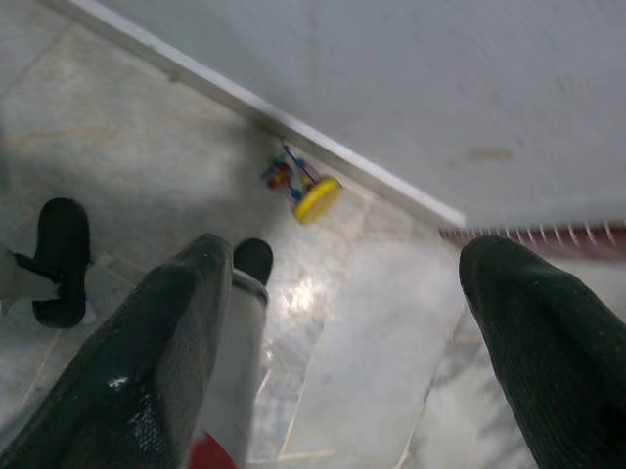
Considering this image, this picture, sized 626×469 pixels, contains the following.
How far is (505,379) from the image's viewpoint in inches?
3.28

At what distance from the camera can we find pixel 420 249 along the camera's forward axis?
2.157 ft

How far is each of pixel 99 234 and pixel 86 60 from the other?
0.904 ft

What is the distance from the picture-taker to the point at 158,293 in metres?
0.068

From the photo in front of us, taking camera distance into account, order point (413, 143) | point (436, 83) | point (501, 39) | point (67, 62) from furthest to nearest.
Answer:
point (67, 62), point (413, 143), point (436, 83), point (501, 39)

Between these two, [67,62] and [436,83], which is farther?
[67,62]

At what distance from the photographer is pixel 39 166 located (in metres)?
0.619

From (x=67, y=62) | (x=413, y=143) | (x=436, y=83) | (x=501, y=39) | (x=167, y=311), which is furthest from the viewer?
(x=67, y=62)

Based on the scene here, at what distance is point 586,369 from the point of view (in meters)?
0.058

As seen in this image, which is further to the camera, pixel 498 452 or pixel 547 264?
pixel 498 452

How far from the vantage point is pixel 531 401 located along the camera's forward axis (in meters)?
0.073

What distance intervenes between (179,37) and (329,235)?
0.352 meters

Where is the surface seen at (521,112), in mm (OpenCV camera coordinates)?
(146, -82, 274)

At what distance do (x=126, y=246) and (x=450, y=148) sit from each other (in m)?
0.508

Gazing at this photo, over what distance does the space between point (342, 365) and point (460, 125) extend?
45.8 cm

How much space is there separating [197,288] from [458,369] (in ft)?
2.277

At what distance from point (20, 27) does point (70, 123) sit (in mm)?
164

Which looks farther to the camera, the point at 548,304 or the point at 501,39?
the point at 501,39

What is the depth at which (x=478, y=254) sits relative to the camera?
93mm

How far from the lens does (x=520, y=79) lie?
0.796 ft

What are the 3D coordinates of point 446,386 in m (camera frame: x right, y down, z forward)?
(0.227, 0.268, 0.670)

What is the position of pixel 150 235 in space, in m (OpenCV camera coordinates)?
(-0.262, 0.010, 0.630)

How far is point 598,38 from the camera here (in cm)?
18.9
